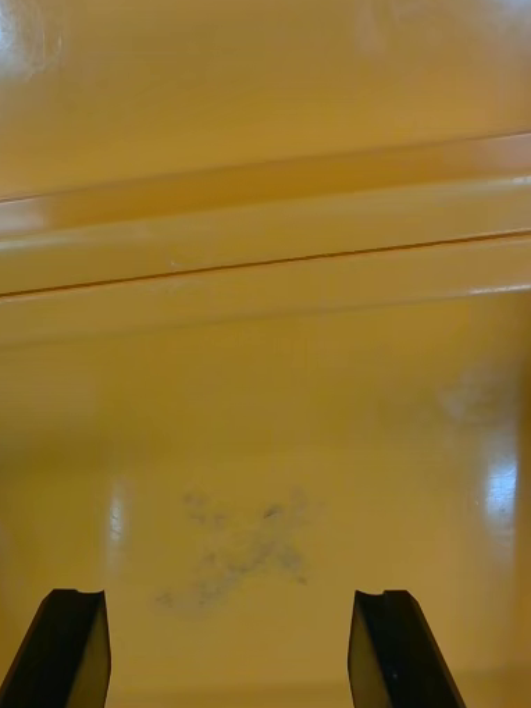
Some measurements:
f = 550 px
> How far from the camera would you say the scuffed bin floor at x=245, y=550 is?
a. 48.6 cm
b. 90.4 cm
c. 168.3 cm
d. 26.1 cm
d.
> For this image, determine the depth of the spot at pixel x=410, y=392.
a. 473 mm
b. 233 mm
b.
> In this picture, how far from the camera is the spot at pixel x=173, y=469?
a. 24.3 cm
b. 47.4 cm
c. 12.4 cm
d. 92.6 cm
a.
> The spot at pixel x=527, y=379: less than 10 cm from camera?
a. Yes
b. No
b.
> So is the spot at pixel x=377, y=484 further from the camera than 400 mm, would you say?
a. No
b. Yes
a.
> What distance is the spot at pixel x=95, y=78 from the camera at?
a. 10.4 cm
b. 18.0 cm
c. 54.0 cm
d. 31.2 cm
b.
